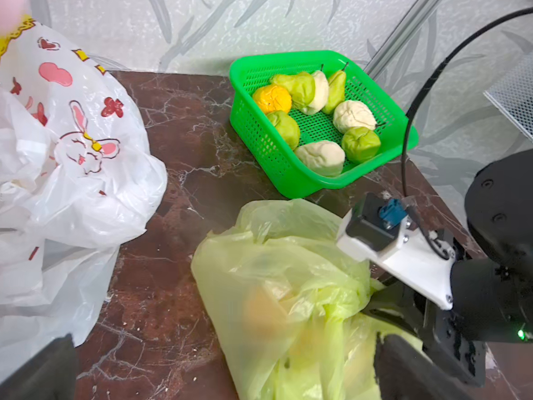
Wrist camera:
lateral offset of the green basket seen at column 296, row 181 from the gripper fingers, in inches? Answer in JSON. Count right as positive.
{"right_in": 4.3}
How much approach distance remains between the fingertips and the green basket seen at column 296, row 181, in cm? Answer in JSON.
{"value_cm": 35.4}
